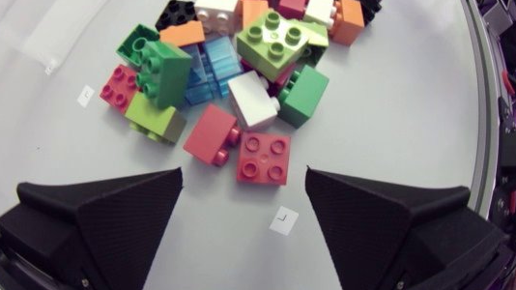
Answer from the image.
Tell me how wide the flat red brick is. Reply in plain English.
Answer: The estimated width of the flat red brick is 3.1 centimetres.
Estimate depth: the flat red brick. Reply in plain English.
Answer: The flat red brick has a depth from the camera of 13.3 centimetres.
